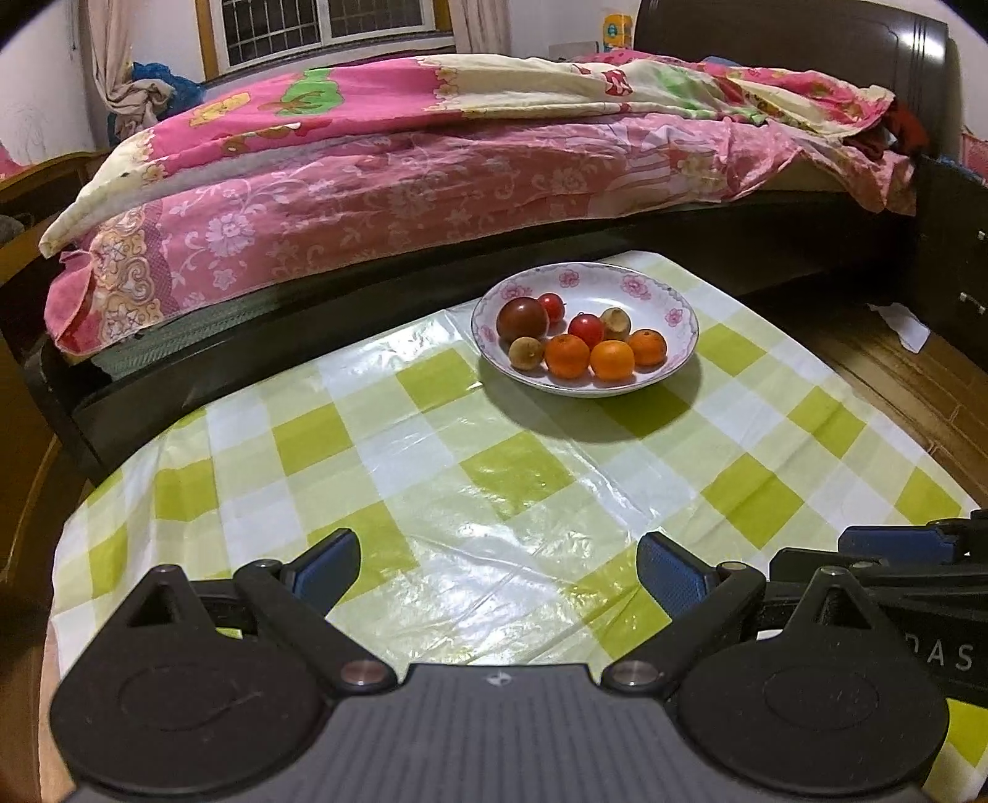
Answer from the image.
> How much distance lies between the white floral bowl seen at 585,285 and the green-and-white checked plastic cloth seen at 499,506, point to point? Measure in inches.
9.6
> will need to grip the brown round fruit seen at 523,316, how wide is it
Measure in inches.
1.6
> Nearer to camera: the brown round fruit seen at 523,316, or the white floral bowl seen at 585,285?
brown round fruit
> In three-dimensional space, how far apart are the brown round fruit seen at 523,316 and the darker red tomato seen at 588,327? Measure in inches.
2.0
